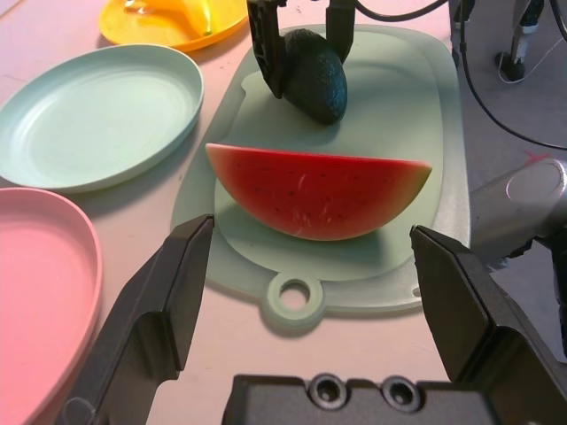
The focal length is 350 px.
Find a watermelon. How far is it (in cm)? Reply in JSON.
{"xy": [315, 197], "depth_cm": 19.4}
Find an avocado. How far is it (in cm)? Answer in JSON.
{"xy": [315, 80], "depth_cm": 27.0}
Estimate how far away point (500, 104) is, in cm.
145.8
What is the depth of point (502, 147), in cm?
133.0
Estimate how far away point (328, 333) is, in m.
0.193
